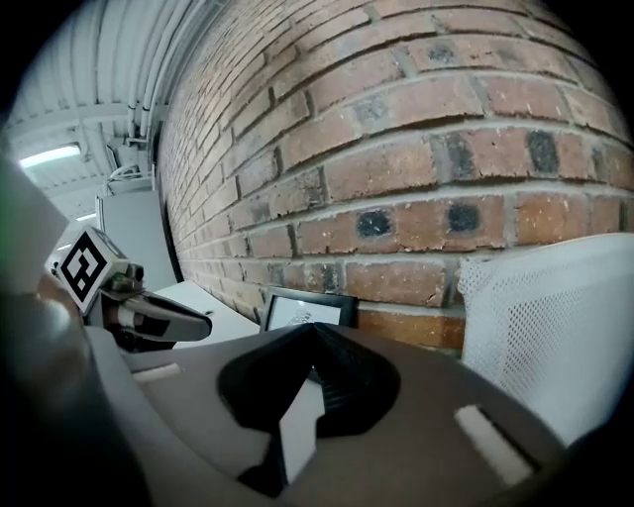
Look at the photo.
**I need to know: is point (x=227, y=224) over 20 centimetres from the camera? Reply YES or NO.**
YES

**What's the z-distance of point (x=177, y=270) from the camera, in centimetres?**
approx. 110.2 centimetres

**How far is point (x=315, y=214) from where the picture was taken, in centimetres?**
approx. 18.0 centimetres

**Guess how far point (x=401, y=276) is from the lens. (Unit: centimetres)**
approx. 14.1 centimetres

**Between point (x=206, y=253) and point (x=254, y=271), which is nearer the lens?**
point (x=254, y=271)

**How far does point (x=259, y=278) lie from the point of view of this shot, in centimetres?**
approx. 29.1 centimetres

